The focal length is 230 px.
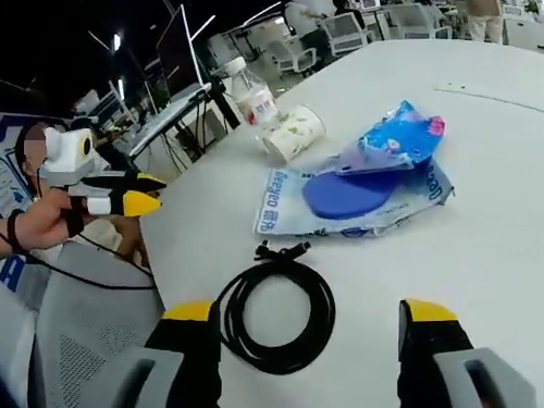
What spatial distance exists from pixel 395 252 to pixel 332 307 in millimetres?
71

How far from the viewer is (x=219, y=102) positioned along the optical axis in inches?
26.62

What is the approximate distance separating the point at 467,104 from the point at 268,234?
0.374 metres

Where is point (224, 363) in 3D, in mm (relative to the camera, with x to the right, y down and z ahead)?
(-49, 147, 172)

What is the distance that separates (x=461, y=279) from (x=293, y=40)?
3.672 m

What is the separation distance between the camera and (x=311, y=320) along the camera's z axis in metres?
0.166

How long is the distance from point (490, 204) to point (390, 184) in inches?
4.36

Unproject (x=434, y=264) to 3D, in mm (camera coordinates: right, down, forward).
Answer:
(129, 51, 146)

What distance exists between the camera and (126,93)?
358.1 centimetres

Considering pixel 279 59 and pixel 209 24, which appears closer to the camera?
pixel 279 59

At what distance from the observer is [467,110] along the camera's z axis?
23.7 cm

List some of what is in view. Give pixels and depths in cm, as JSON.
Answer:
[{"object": "packages", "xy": [363, 190], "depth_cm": 22.4}]

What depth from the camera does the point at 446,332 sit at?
59 mm

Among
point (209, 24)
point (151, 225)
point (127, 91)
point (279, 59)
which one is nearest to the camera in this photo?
point (151, 225)

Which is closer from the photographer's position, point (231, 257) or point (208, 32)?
point (231, 257)

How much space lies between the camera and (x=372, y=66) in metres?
0.533

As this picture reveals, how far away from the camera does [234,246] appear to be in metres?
0.277

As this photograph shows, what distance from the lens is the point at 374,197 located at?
0.693 ft
